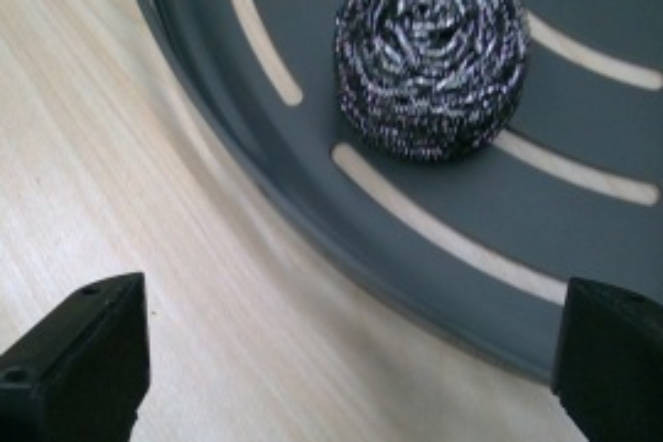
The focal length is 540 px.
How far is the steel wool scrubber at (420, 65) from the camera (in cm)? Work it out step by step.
Real span ≈ 5.4 cm
Opposite edges: (335, 65), (524, 65)
Span in the image = 524 - 335 = 189 px
Depth = focal length × real span / span in the image = 540 × 5.4 / 189 = 15.4 cm
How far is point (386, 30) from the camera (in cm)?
15.0
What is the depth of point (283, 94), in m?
0.19
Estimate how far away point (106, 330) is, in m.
0.08
